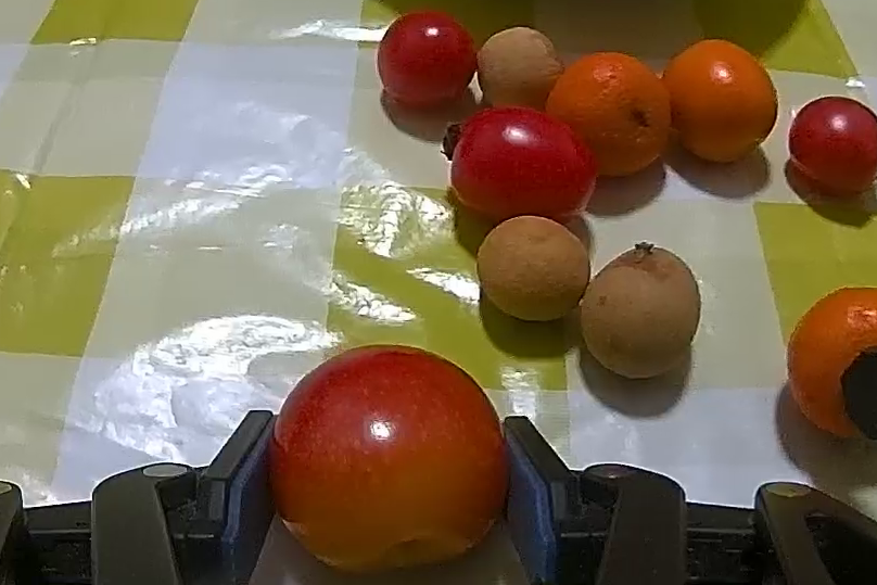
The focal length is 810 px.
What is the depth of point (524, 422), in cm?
14.1
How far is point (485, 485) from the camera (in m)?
0.13
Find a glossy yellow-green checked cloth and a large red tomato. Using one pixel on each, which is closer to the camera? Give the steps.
Glossy yellow-green checked cloth: at (49, 191), depth ≈ 21.2 cm
Large red tomato: at (386, 456), depth ≈ 12.2 cm
Depths: 12.2 < 21.2
Closer to the camera: large red tomato
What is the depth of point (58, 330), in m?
0.19
